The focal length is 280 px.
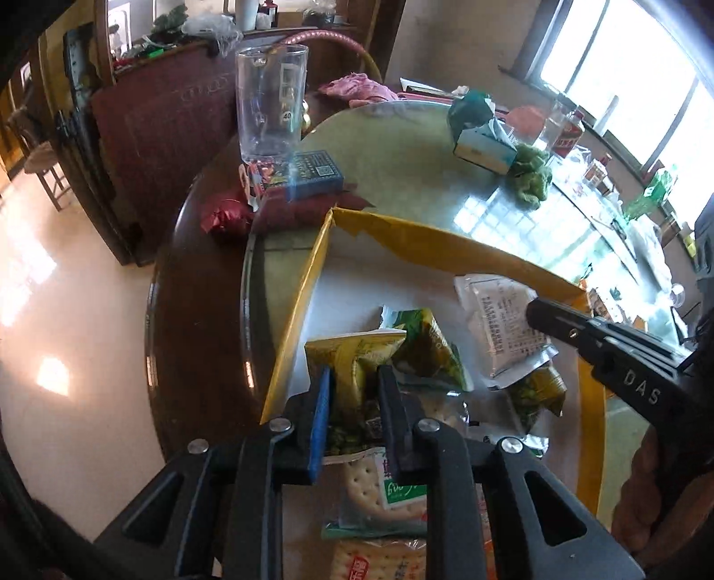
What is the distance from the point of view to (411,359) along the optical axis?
142mm

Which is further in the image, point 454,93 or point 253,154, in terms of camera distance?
point 454,93

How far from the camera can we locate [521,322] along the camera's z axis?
0.151 metres

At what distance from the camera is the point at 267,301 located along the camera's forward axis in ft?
0.601

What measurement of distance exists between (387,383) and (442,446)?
37mm

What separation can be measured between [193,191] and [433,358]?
29.2 cm

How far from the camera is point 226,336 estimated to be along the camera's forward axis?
180 millimetres

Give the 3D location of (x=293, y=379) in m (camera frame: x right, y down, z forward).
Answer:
(-0.032, 0.041, 0.142)

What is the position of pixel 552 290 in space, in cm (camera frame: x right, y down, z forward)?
(16.6, -0.9, 18.6)

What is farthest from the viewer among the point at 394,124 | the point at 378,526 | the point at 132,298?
the point at 132,298

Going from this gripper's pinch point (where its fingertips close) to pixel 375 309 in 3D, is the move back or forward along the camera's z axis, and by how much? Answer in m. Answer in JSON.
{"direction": "forward", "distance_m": 0.046}

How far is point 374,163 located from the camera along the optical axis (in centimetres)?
27.6

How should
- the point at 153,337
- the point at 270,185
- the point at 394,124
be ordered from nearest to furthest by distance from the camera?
the point at 153,337, the point at 270,185, the point at 394,124

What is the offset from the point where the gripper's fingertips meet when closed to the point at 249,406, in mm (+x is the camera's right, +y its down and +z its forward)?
(-68, 33, 31)

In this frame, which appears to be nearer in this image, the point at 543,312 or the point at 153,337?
the point at 543,312

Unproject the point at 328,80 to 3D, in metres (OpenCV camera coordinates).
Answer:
(-0.125, -1.089, 1.032)

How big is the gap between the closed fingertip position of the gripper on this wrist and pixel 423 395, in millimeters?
42

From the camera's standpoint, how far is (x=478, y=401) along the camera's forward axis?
15.3 centimetres

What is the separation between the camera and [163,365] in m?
0.161

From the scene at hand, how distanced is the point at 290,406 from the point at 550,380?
0.156m

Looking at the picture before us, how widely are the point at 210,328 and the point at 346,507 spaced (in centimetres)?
14.8

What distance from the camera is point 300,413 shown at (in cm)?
8.3

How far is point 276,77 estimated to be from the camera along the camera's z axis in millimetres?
212

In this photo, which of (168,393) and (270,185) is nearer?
(168,393)

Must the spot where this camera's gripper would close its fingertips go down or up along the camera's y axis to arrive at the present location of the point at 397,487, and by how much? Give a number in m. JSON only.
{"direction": "down", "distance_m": 0.055}

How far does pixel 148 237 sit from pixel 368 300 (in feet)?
3.820

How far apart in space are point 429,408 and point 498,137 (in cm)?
34.5
